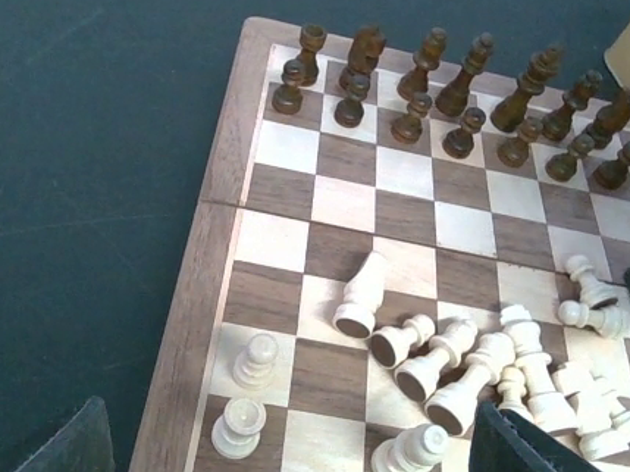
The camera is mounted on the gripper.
Prompt: I want the one farther from the camera, pixel (187, 316) or pixel (265, 5).
Response: pixel (265, 5)

Prompt: From the camera, how far is pixel (263, 111) (meters)? Leave out the unit.
Response: 0.300

Prompt: Compare the depth of pixel (507, 109) and pixel (125, 202); which is closer to the camera?
Response: pixel (125, 202)

